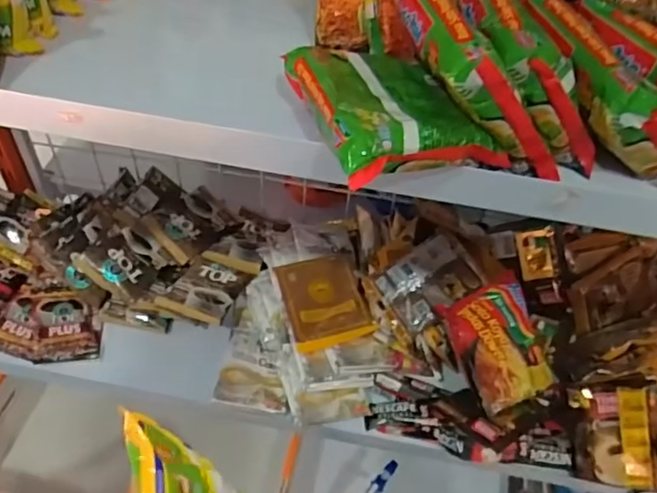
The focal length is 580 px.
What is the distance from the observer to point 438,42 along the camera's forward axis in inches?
13.62

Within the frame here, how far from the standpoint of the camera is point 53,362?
0.701 meters

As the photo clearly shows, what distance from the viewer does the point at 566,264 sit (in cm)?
69.7

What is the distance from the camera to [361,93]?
354 millimetres

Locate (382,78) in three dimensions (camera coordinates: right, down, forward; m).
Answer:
(0.035, -0.109, 0.379)

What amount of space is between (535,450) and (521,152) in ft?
1.350

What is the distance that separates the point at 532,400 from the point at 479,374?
3.57 inches

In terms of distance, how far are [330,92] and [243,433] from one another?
2.661 feet

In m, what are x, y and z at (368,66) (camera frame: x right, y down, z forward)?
(0.027, -0.119, 0.386)

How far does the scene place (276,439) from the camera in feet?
3.334

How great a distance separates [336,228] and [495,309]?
26.0cm

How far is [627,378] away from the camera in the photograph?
62.7cm

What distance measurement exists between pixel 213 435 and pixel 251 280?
1.321 feet

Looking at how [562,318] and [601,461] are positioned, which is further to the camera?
[562,318]

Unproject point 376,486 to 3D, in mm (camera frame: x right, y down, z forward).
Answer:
(69, 350, 846)

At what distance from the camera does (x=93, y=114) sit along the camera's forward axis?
38.9 centimetres

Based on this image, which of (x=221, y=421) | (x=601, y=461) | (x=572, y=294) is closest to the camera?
(x=601, y=461)

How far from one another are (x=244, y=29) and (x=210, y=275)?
0.303 meters

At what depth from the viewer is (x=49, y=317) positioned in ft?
2.354

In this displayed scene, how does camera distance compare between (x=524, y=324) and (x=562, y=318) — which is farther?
(x=562, y=318)

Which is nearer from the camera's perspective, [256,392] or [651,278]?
[256,392]

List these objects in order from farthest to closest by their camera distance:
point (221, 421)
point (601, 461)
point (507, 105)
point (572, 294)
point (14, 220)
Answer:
1. point (221, 421)
2. point (14, 220)
3. point (572, 294)
4. point (601, 461)
5. point (507, 105)

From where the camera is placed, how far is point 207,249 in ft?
2.605
